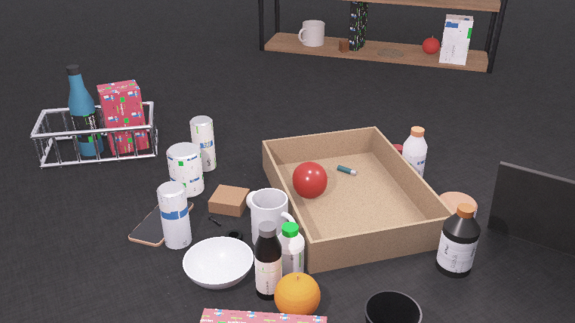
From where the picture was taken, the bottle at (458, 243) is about 91.0 centimetres away.
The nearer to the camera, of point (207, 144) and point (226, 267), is point (226, 267).
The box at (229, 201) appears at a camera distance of 111.4 centimetres.
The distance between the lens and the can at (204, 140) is 122.1 centimetres.
